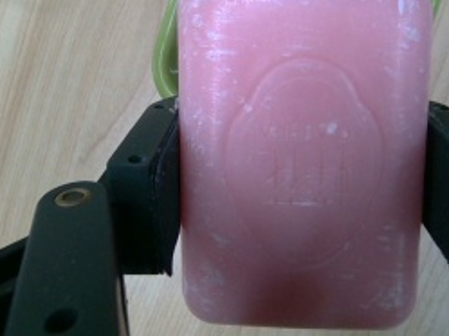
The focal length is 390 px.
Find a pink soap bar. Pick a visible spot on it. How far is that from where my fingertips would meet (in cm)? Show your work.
Where the fingertips would meet: at (289, 145), depth ≈ 11.4 cm
Pink soap bar: at (305, 44), depth ≈ 6.8 cm
Ahead = object depth − fingertip depth = 6.8 − 11.4 = -4.6 cm
Right of the fingertips ≈ -0.1 cm
Down from the fingertips ≈ -2.1 cm
Straight-line distance = √(ahead² + right² + down²) = √((-4.6)² + (-0.1)² + (-2.1)²) = 5.1 cm
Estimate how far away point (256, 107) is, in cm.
6.9
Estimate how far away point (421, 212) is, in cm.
7.8
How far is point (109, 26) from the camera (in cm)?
18.0
